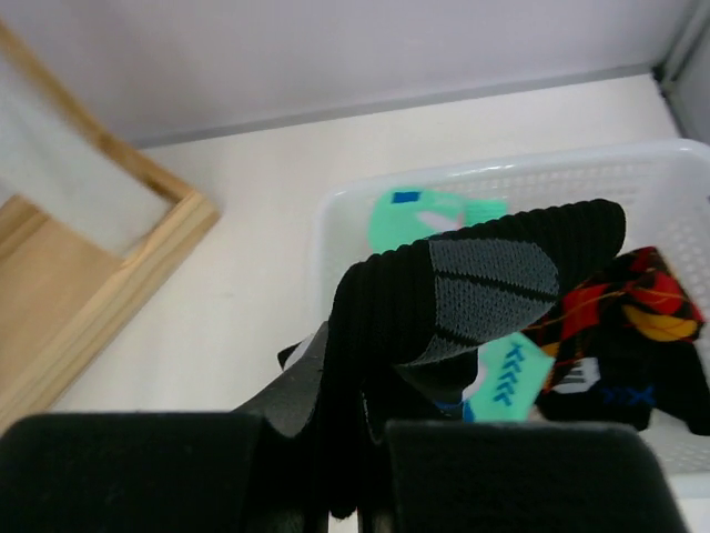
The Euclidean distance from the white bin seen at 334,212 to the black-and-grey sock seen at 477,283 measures 12.1 in.
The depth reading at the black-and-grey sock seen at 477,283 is 4.1 in.
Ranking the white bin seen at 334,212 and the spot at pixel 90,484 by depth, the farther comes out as the white bin seen at 334,212.
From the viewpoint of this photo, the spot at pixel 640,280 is 12.3 in away.
